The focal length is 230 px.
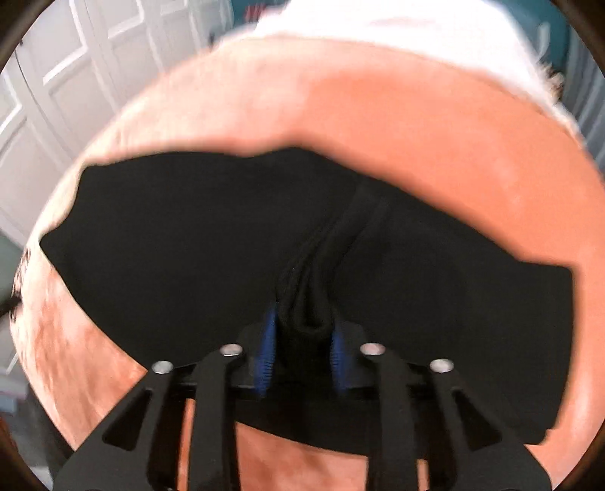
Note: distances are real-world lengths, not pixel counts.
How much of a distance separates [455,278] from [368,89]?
0.328 meters

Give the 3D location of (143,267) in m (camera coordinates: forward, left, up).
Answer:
(0.163, 0.133, -0.019)

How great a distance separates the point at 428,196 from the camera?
19.2cm

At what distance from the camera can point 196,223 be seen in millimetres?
184

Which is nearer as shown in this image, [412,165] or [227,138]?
[412,165]

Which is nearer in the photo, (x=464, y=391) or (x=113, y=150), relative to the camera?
(x=464, y=391)

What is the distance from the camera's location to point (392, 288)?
149 mm

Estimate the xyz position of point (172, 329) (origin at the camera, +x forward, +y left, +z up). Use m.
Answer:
(0.138, 0.090, -0.059)

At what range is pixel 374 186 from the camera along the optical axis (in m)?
0.194

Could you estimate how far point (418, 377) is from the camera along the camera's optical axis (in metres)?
0.064

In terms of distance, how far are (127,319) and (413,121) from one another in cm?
39.2

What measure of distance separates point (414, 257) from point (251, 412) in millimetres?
156

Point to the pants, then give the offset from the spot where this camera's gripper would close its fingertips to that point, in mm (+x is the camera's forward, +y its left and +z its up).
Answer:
[189, 234], offset (49, 94, 46)

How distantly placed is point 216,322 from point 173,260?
0.214 ft

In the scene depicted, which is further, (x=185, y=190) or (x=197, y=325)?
(x=185, y=190)

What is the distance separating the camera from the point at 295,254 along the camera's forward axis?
16.2cm

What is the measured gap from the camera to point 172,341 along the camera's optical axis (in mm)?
134

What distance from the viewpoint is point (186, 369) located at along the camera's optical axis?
69 mm
